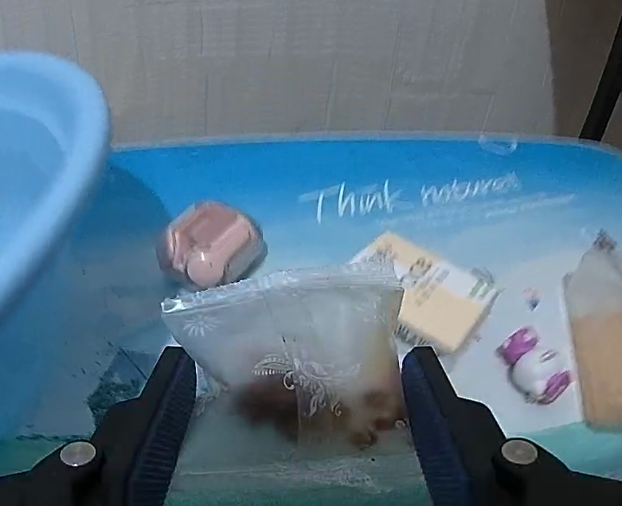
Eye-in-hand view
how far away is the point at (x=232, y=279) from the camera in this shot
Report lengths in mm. 222 millimeters
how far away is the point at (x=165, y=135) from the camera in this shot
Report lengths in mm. 779 millimeters
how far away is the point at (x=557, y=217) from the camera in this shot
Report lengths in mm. 295 millimeters
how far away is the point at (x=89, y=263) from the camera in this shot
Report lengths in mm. 236 millimeters
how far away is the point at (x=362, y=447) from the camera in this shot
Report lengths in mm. 118 millimeters
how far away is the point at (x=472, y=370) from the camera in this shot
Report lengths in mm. 205 millimeters
